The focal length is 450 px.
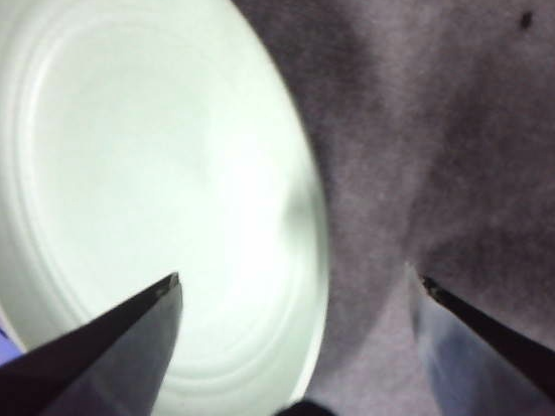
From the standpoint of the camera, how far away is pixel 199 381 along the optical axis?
0.598 ft

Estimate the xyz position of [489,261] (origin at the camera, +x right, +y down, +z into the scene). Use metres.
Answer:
(0.059, 0.015, 0.126)

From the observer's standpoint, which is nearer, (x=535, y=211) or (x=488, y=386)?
(x=488, y=386)

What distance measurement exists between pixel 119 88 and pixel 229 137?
2.15 inches

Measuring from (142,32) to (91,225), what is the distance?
91mm

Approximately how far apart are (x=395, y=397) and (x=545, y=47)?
114 mm

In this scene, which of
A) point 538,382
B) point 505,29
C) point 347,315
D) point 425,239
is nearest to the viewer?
point 538,382

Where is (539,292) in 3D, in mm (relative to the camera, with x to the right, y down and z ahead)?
(71, 23, 121)

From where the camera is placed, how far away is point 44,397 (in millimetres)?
72

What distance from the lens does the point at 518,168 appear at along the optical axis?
0.116m

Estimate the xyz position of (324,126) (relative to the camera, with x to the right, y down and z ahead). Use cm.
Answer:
(1.5, -2.6, 14.2)

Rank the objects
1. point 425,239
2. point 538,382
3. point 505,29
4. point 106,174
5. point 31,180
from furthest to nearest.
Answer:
point 31,180
point 106,174
point 425,239
point 505,29
point 538,382

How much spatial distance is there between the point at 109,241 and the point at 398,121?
0.136 metres

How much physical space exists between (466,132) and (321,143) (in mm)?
44

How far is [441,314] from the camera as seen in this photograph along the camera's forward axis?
108mm

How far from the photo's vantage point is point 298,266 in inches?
5.59

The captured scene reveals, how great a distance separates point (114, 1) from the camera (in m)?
0.158

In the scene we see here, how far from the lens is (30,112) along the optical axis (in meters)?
0.207

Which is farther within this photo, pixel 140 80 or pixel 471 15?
pixel 140 80

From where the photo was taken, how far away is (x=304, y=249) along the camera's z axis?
13.8 centimetres

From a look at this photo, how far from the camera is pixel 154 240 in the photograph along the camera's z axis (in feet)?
0.601

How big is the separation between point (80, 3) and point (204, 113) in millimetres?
67
